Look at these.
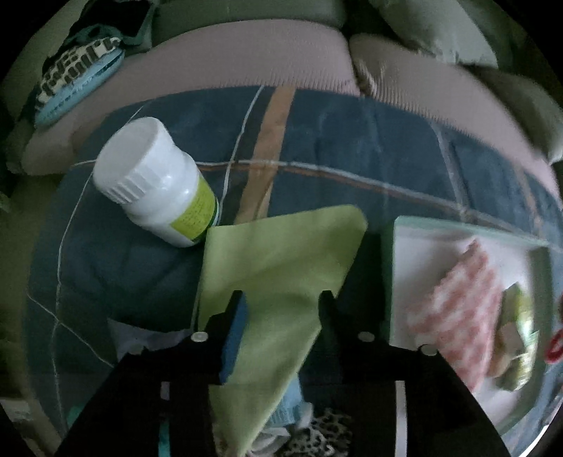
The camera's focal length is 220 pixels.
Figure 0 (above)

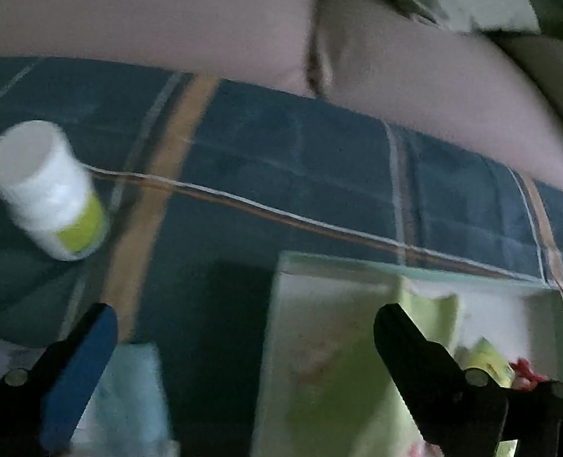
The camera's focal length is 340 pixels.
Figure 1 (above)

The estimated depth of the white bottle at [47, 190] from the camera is 15.4 cm.
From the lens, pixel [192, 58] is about 37.2 cm away.
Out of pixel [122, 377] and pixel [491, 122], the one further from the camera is pixel [491, 122].
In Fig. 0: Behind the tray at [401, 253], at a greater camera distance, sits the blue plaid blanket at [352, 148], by 3.5 cm.
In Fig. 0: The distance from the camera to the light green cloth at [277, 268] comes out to 15.4 cm.
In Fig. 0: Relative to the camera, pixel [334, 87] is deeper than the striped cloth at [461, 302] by 16.2 cm.
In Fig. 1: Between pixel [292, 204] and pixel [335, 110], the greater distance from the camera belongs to pixel [335, 110].
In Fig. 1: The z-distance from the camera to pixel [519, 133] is 43.2 cm.
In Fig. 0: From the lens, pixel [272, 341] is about 12.6 cm away.
